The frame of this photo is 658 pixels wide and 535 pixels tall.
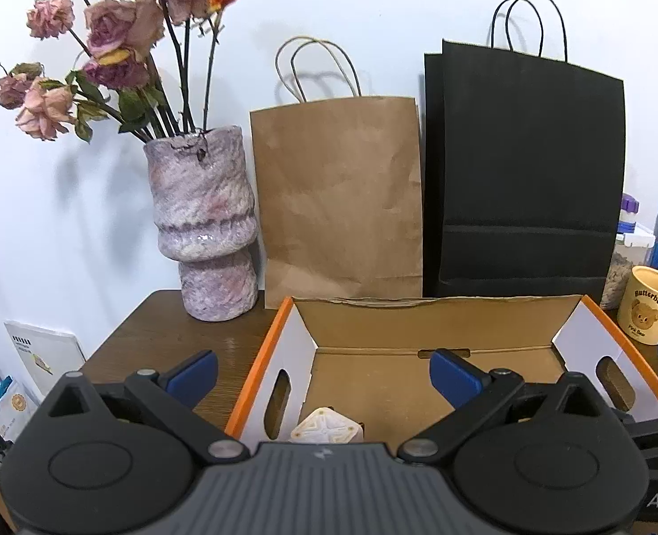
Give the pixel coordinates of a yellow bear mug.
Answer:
(650,304)

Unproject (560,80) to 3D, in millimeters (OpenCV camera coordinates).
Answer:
(263, -212, 263)

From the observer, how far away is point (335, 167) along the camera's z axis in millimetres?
384

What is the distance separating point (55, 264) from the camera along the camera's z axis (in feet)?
1.866

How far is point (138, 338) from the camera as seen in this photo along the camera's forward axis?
0.396 m

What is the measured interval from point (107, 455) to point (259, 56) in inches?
18.69

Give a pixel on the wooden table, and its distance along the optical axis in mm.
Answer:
[170, 325], 424 mm

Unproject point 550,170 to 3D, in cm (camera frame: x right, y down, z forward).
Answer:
(25.3, -11.0, 30.6)

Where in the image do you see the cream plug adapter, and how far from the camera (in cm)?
(326, 428), 22.6 cm

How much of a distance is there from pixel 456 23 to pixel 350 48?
0.510 feet

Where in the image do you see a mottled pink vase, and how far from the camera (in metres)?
[204,226], 0.365 metres

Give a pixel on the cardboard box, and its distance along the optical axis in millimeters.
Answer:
(433, 325), 333 millimeters

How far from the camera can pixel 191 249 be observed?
0.366 meters

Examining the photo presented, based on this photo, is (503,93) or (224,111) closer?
(503,93)

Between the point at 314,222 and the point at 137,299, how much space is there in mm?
414

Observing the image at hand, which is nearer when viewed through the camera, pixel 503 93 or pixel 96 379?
pixel 503 93

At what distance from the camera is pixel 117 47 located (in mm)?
204

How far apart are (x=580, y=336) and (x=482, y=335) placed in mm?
117

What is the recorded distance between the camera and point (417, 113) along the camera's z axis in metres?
0.360

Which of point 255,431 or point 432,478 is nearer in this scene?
point 432,478

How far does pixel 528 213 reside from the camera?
1.081 ft

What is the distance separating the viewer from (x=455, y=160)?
31.8 centimetres

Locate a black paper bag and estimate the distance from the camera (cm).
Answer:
(523,173), 31.3 cm
